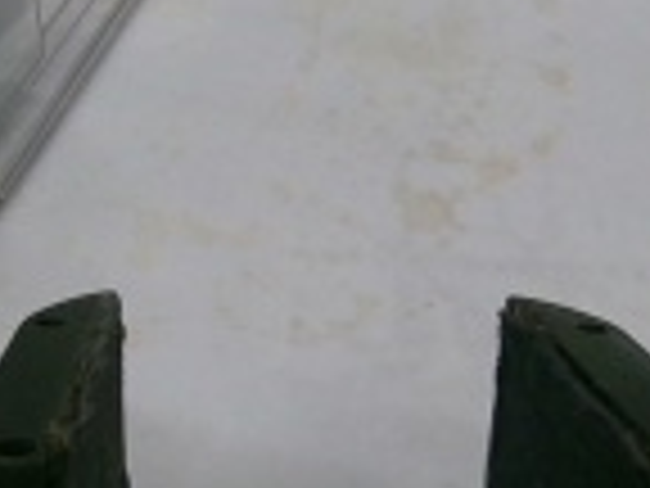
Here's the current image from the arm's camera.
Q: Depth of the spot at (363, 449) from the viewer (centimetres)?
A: about 14.7 cm
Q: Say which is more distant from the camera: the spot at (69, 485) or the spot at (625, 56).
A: the spot at (625, 56)
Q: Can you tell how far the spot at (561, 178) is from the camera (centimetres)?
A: about 19.1 cm
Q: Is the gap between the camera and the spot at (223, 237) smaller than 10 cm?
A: no
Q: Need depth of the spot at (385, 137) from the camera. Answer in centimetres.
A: about 19.5 cm
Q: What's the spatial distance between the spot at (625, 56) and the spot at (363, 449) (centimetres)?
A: about 11.6 cm
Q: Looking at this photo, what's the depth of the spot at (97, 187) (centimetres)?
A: about 17.9 cm
